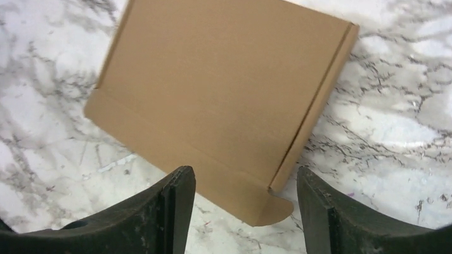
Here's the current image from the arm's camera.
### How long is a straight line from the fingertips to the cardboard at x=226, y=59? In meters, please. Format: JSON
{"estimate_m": 0.106}

